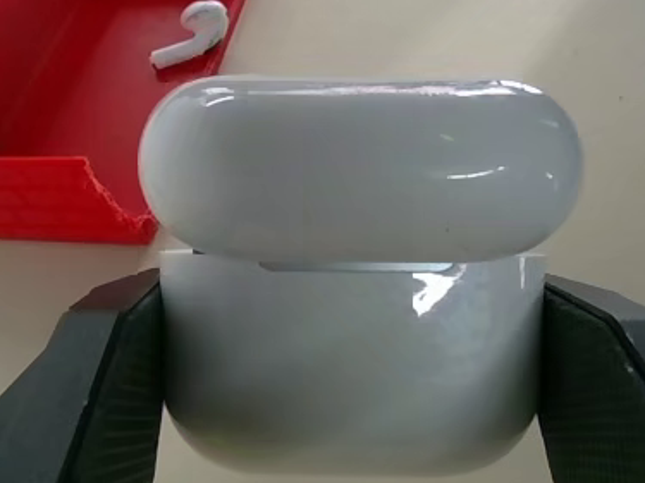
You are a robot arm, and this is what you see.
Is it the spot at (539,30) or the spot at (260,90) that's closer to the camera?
the spot at (260,90)
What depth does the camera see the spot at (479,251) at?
79 mm
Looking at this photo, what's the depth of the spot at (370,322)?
83 mm
